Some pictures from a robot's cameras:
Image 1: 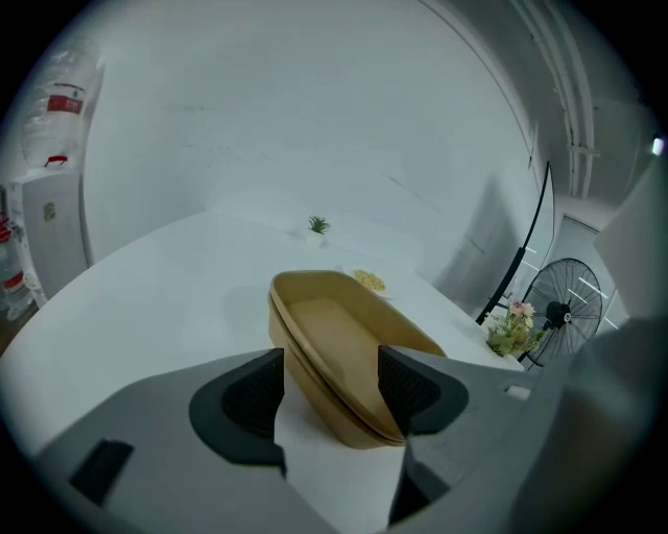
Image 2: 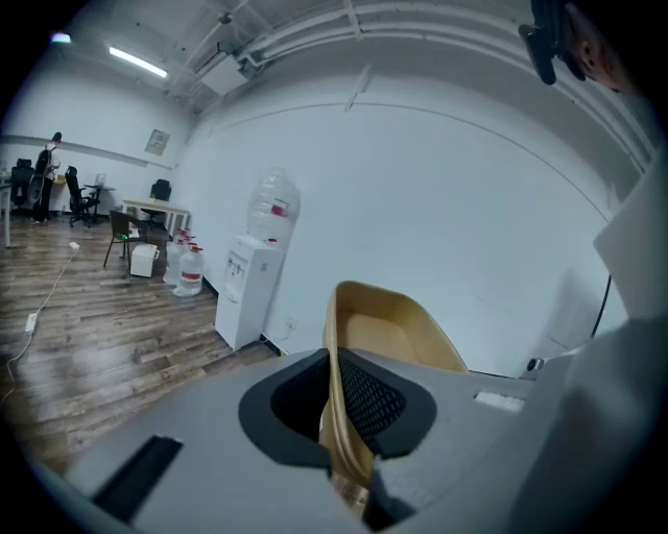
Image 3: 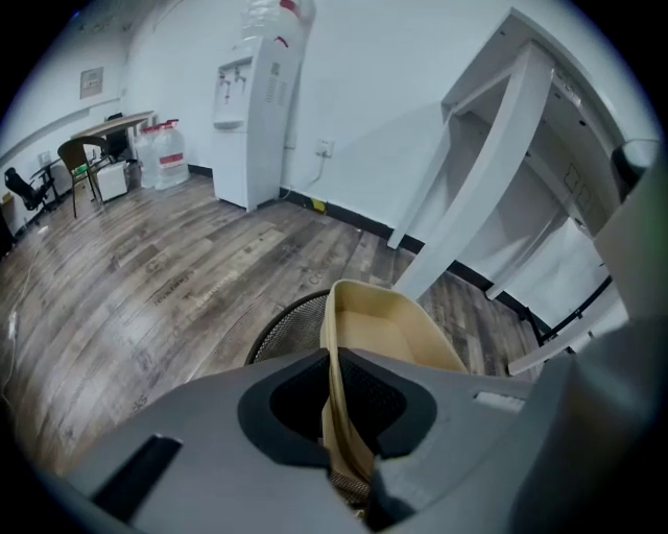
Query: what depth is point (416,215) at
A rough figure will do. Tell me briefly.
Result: Around 75 centimetres.
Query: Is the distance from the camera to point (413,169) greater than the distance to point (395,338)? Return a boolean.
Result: true
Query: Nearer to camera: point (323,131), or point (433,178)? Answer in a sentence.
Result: It's point (433,178).
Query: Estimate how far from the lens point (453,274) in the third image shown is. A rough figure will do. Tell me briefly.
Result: 83 centimetres from the camera.
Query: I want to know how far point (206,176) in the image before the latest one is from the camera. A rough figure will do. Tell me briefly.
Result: Roughly 181 centimetres from the viewpoint.
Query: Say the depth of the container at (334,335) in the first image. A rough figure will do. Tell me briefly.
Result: About 16 centimetres from the camera.
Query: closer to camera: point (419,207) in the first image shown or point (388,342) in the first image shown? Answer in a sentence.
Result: Point (388,342) in the first image shown is closer.
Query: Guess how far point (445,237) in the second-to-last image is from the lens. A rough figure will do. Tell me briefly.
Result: Estimated at 77 centimetres.
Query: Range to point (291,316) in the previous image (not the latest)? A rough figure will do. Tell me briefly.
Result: 117 centimetres or so.
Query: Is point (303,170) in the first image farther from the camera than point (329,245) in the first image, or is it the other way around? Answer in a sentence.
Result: Point (329,245) in the first image is deeper.
